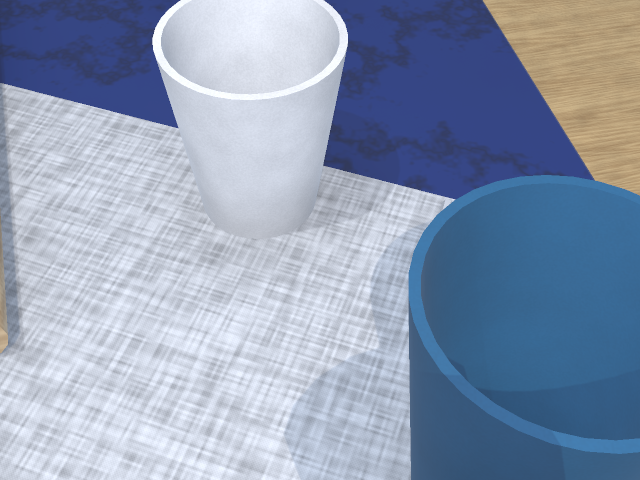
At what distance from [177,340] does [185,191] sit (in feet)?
0.26

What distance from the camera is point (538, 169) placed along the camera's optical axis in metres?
0.39

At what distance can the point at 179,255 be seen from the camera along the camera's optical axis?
350 mm

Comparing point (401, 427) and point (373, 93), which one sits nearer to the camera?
point (401, 427)

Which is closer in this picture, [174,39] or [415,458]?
[415,458]

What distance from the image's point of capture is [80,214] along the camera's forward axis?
0.36 metres

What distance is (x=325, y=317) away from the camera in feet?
1.08

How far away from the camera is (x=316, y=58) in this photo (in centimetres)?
33.6

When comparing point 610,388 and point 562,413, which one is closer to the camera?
point 610,388

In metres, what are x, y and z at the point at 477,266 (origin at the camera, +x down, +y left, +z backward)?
(0.007, -0.044, -0.237)

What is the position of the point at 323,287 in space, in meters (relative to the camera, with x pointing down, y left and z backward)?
(0.019, -0.001, -0.340)

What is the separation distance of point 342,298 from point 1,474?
0.14 metres

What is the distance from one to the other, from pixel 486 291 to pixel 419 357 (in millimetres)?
57

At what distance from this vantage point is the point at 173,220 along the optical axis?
36.2cm

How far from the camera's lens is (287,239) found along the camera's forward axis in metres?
0.36

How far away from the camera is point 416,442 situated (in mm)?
235

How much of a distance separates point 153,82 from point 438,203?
157mm
